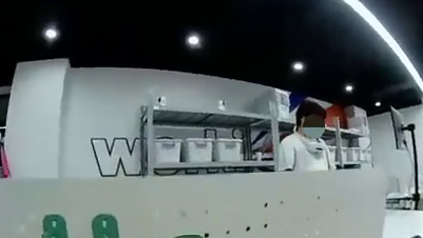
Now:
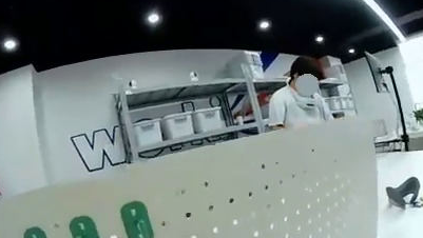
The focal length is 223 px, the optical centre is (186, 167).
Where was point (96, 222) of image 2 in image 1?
[118, 223]
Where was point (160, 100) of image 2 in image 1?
[185, 122]
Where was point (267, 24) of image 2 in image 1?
[301, 66]
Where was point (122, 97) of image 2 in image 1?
[149, 111]
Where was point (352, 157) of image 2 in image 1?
[363, 209]
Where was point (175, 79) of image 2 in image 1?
[204, 104]
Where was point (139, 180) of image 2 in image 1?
[169, 194]
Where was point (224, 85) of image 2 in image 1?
[249, 119]
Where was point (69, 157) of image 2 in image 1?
[85, 157]
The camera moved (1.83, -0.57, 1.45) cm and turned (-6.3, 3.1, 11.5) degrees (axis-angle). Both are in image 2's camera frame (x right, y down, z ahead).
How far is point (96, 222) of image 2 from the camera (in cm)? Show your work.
Same point in image 1: (118, 223)
Lens distortion: too large to triangulate
Depth ≈ 19.2 cm
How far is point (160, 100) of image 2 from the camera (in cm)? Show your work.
Same point in image 1: (185, 122)
Lens distortion: small
With the camera's turn undone = (185, 122) rotated by (6.3, -3.1, -11.5) degrees = (161, 98)
Disparity in y = 98 - 100 = -2 px, too small to triangulate
Depth ≈ 251.8 cm
